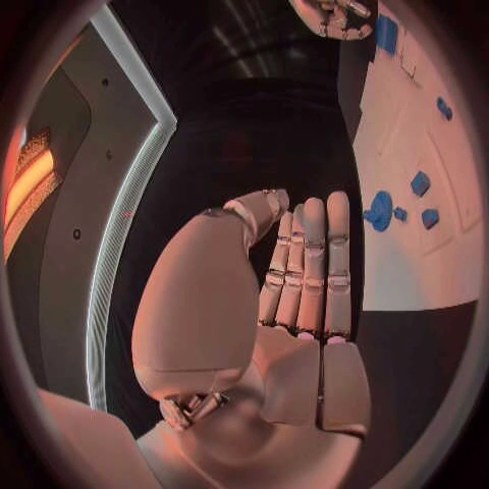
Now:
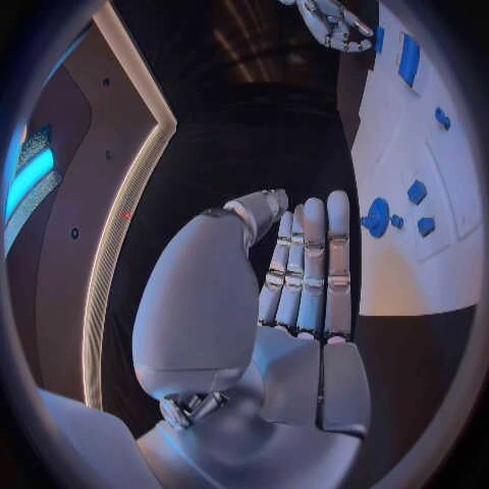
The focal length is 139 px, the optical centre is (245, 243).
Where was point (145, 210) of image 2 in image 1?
[146, 210]
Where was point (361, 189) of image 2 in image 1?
[363, 183]
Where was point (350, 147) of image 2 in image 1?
[352, 140]
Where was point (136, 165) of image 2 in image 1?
[136, 165]
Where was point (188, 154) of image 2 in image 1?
[189, 152]
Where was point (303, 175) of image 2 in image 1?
[304, 171]
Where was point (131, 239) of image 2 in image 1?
[133, 239]
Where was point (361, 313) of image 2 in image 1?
[364, 309]
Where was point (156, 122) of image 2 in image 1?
[156, 121]
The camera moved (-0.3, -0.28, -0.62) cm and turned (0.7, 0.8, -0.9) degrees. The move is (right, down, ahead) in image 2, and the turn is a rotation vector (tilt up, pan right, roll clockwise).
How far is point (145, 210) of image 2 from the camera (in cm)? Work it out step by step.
Match in image 1: (146, 210)
Lens distortion: too large to triangulate
Estimated depth ≈ 110.2 cm
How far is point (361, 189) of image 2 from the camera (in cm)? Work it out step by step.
Match in image 1: (363, 183)
Lens distortion: too large to triangulate
Estimated depth ≈ 26.5 cm
